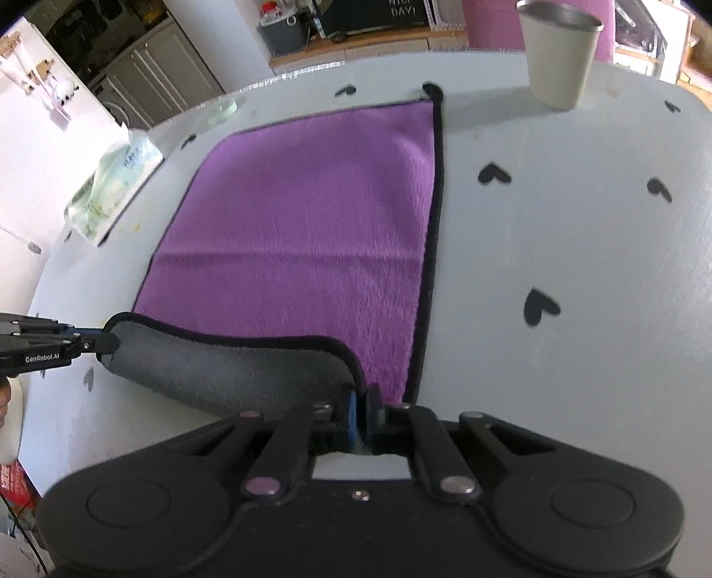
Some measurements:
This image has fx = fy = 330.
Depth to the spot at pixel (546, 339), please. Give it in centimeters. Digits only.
17.9
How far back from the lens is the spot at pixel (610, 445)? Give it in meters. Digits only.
0.142
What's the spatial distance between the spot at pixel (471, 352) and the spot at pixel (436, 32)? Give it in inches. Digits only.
76.0
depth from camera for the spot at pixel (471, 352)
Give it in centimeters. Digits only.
19.1
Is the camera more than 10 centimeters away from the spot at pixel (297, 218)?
yes
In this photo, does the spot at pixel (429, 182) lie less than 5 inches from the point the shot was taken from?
no
